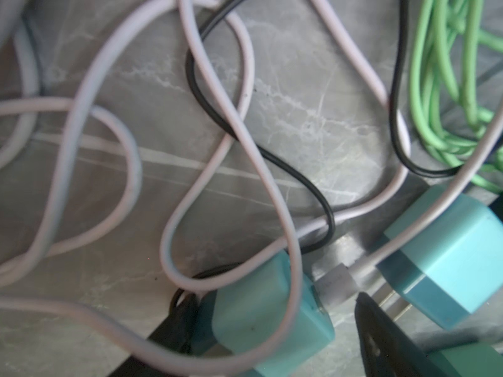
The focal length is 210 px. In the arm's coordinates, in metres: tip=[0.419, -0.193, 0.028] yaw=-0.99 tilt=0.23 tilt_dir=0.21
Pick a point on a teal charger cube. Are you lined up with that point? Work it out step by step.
Teal charger cube: at (448, 270)
Where the gripper would land: (274, 285)
Error right in the picture ≈ 0.065 m
Error up in the picture ≈ 0.023 m
Picture right, in the arm's axes = (cos(yaw), sin(yaw)) = (cos(-0.99), sin(-0.99)) = (0.549, -0.836)
Picture up, in the arm's axes = (-sin(yaw), cos(yaw)) = (0.836, 0.549)
Move = error right * picture right + error up * picture up = 0.065 * (0.549, -0.836) + 0.023 * (0.836, 0.549) = (0.055, -0.042) m
Goal = tip + move = (0.419, -0.193) + (0.055, -0.042) = (0.474, -0.235) m
Distance to move = sqrt(0.055^2 + (-0.042)^2) = 0.069 m
Lined up (within 0.02 m)? 0.069 >= 0.02, so no
